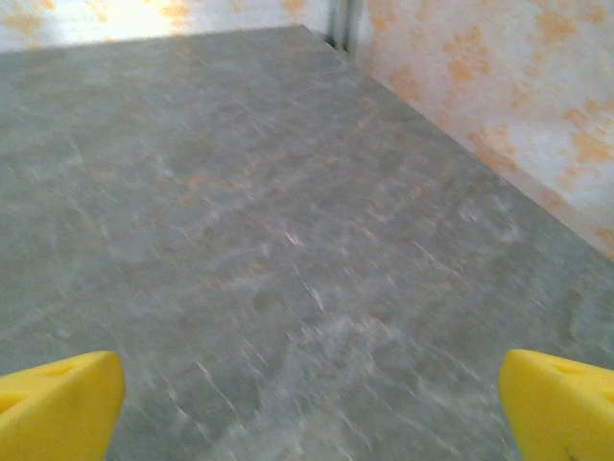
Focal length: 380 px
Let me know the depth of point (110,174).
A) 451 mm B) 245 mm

B) 245 mm

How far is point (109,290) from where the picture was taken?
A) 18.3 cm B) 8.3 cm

A) 18.3 cm

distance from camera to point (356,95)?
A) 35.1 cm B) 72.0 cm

A) 35.1 cm

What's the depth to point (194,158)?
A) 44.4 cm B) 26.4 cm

B) 26.4 cm

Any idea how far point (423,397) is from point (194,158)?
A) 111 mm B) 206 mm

B) 206 mm

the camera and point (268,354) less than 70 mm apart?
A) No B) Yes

A) No

